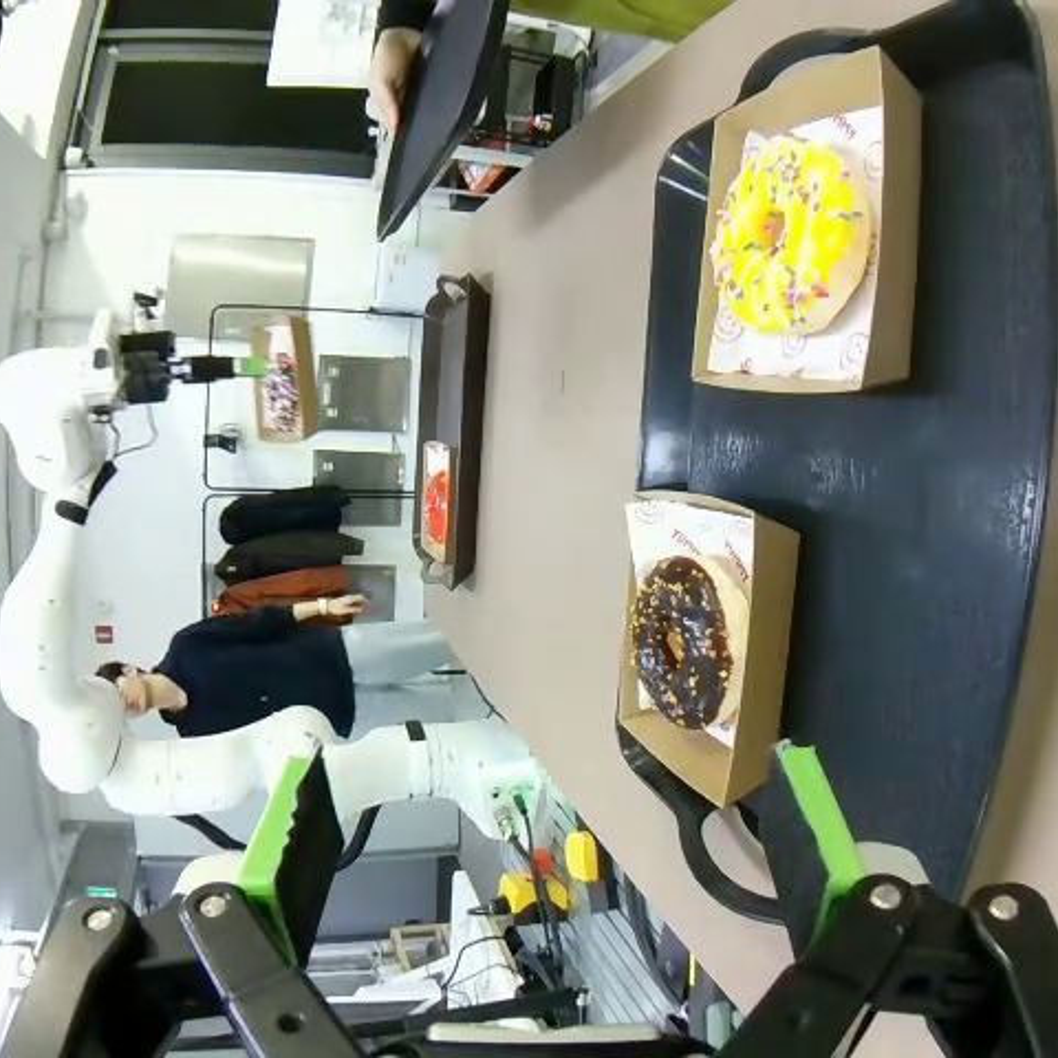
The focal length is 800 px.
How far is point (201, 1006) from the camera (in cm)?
9.0
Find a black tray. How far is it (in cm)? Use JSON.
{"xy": [913, 483], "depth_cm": 29.5}
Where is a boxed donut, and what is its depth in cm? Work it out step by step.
Position in the image: (713, 563)
Edge pixels: (702, 793), (713, 498)
Apparent span = sqrt((713 - 702)^2 + (793 - 498)^2) = 295 px
Physical span: about 15.2 cm
Distance = focal length * physical span / apparent span = 800 * 15.2 / 295 = 41.2 cm
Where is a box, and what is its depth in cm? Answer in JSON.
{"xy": [860, 351], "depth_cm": 28.9}
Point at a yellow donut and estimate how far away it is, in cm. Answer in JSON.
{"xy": [796, 219], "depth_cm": 30.5}
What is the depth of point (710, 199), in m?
0.382
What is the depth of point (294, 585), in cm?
404.5
